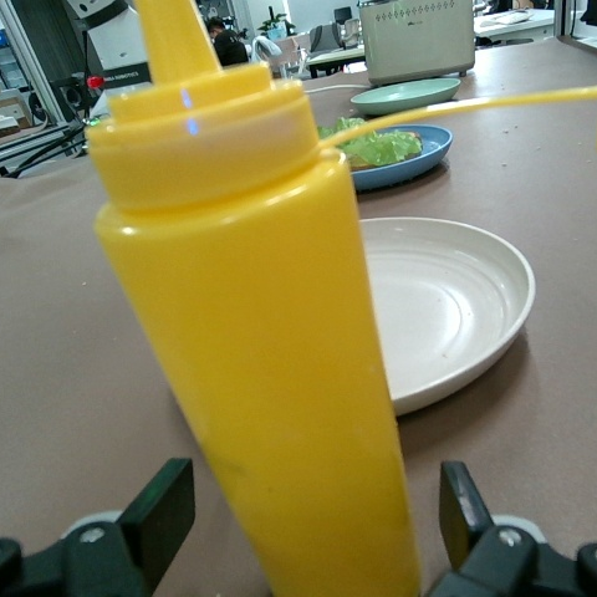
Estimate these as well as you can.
In comparison with the yellow squeeze bottle, is the blue plate at (x=370, y=179) positioned left or right in the photo?

right

Would carrying the yellow squeeze bottle to the blue plate at (x=370, y=179) move it farther from the camera or closer to the camera?

farther

